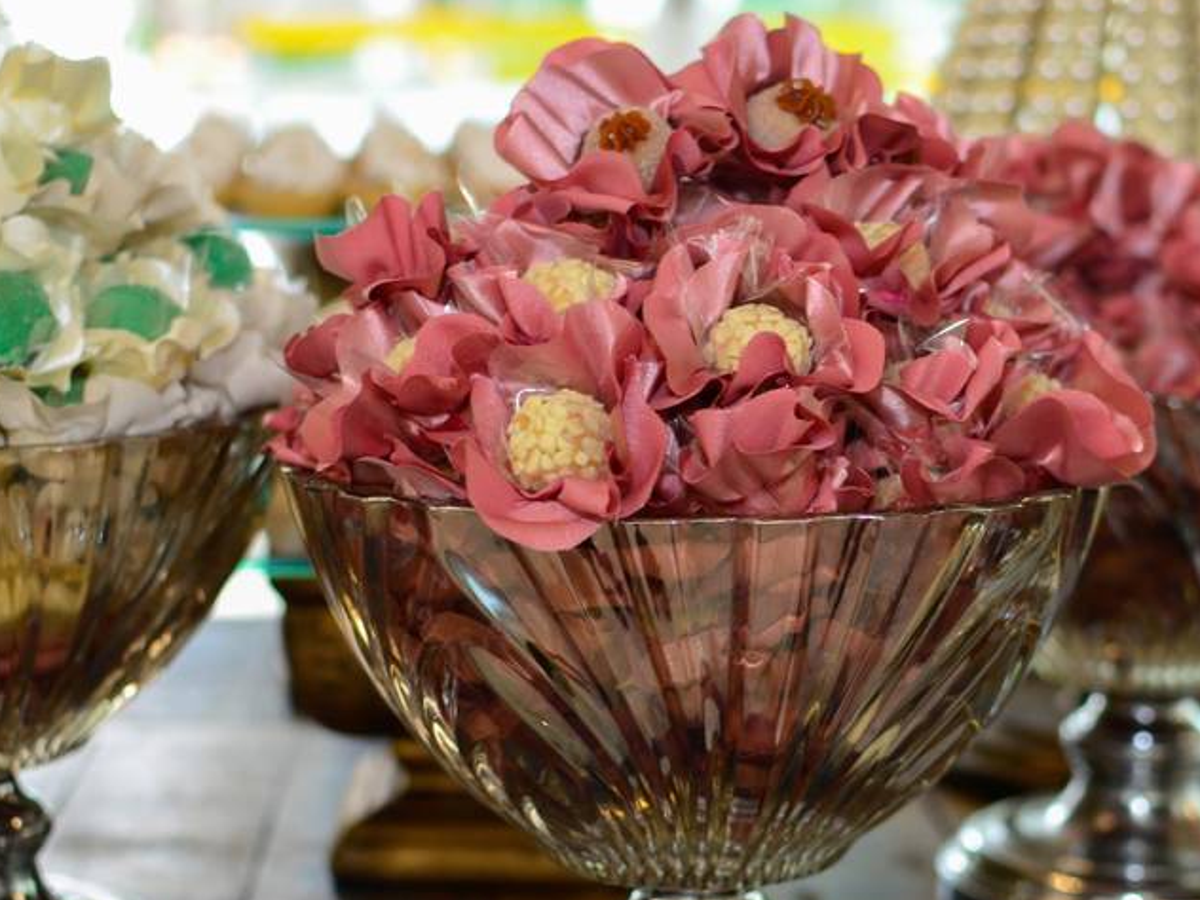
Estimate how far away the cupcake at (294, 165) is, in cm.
110.4
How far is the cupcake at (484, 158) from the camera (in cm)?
106.7
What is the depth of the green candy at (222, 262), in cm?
79.0
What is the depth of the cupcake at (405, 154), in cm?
109.1
